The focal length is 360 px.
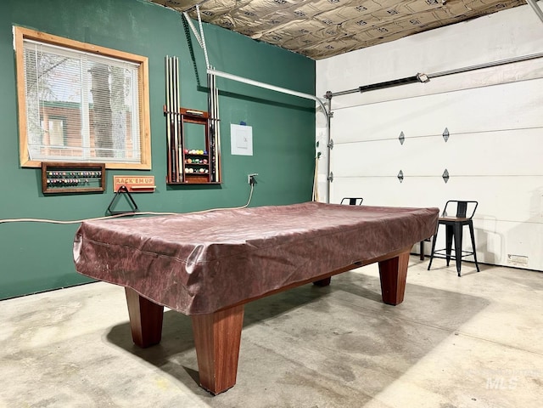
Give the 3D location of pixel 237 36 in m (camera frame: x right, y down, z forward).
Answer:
(-0.45, -2.19, 4.71)

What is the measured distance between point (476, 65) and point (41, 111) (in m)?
4.63

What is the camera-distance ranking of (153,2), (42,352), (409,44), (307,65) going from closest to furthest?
(42,352) → (153,2) → (409,44) → (307,65)

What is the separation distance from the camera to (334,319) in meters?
2.52

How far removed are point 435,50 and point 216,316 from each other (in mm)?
4575

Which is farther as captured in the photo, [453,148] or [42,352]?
[453,148]

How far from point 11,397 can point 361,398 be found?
1543 millimetres

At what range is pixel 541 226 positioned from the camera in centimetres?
389

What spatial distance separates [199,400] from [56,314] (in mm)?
1689

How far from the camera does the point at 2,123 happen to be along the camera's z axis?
9.86 ft

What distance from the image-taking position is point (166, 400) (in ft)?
5.12

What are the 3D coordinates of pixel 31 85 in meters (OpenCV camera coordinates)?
(-2.10, -1.04, 3.16)

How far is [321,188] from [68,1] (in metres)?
4.04

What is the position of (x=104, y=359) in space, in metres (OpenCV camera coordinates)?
(-0.90, 0.84, 1.95)

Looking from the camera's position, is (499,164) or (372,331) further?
(499,164)

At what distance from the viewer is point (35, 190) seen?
125 inches

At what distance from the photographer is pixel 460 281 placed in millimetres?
3504

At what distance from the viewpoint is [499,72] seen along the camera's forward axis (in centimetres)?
411

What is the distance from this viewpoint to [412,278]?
12.0 ft

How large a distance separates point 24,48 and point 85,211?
1494 mm

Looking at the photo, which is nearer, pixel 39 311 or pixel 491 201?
pixel 39 311

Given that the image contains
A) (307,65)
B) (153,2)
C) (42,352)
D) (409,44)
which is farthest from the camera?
(307,65)

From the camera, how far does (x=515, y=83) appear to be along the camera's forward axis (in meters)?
4.00
